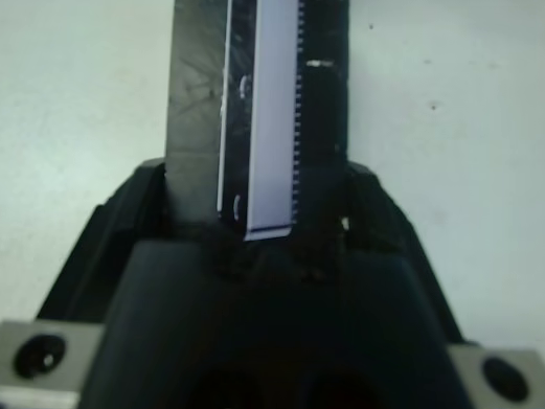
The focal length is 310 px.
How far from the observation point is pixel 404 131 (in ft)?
0.447

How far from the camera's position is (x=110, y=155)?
0.382 ft

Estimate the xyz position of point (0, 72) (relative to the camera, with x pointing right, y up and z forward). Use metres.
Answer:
(-0.111, 0.054, 0.115)

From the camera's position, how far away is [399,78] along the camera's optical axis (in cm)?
14.2

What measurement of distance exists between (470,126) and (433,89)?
0.023 meters

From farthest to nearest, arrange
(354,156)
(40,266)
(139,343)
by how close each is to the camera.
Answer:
(354,156) > (40,266) > (139,343)

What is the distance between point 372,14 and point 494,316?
0.142 m

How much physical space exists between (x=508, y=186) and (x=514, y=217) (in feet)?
0.044

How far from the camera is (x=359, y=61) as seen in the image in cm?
13.9

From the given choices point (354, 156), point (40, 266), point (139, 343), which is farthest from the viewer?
point (354, 156)

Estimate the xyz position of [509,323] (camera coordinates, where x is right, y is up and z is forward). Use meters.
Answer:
(0.094, -0.047, 0.129)

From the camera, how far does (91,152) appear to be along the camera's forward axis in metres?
0.115

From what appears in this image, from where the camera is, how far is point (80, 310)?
0.059 m

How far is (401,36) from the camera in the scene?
0.484ft

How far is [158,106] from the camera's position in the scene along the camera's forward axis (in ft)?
0.409

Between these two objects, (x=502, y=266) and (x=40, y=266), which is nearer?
(x=40, y=266)

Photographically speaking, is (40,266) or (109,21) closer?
(40,266)

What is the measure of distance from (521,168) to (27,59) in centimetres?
22.1

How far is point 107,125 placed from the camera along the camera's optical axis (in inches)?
4.70

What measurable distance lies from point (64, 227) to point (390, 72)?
150 mm

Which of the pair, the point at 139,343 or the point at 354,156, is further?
the point at 354,156

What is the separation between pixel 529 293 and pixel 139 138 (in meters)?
0.172

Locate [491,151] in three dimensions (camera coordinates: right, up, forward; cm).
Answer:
(9.8, 2.4, 14.4)
